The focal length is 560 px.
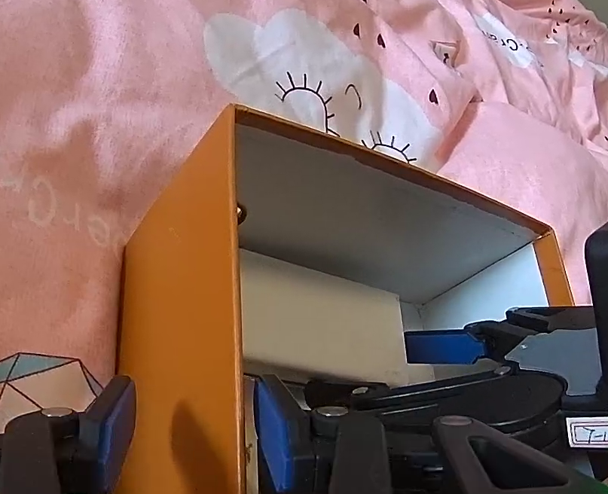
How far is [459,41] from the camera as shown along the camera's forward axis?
0.640m

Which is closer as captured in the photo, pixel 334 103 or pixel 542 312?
pixel 542 312

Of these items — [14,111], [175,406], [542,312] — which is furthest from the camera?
[542,312]

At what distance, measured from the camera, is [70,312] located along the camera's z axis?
0.742ft

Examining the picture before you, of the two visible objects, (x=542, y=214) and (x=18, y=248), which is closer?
(x=18, y=248)

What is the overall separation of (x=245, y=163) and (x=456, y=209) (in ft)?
0.369

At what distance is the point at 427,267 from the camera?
33.2 cm

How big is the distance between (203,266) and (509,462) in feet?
0.401

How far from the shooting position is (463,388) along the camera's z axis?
0.209 metres

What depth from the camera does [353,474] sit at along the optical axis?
0.081m

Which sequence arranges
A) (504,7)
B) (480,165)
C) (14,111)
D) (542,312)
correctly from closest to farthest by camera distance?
(14,111), (542,312), (480,165), (504,7)

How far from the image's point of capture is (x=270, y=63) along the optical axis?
368 mm

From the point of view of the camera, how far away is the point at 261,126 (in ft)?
0.671

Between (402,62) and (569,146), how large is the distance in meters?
0.195

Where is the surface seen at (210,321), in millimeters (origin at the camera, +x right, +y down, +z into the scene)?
(-28, 23, 168)

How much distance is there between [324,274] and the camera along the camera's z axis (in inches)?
12.34

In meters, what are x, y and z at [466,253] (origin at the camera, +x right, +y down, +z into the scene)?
(0.096, 0.003, 0.320)

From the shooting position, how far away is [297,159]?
0.227m

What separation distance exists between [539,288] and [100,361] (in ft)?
0.796

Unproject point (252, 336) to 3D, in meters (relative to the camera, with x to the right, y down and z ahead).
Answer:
(-0.024, 0.043, 0.267)

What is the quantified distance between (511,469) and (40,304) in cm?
19.7

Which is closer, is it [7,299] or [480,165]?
[7,299]

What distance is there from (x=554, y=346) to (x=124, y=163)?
217 mm
